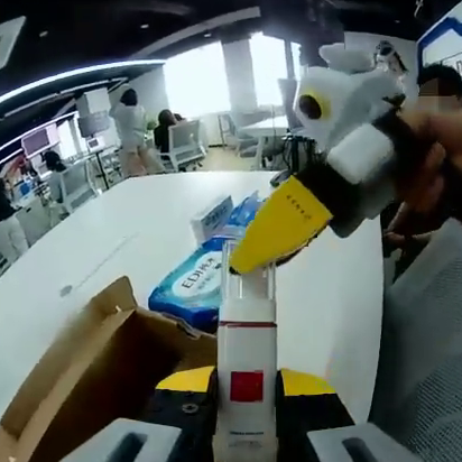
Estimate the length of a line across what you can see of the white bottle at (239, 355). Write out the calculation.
True size ≈ 2.7 cm
Opposite edges: (216, 355), (276, 355)
Size in pixels = 276 − 216 = 60 px
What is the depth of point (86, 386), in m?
0.17
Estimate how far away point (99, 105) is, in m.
3.62
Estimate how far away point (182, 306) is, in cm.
28.7
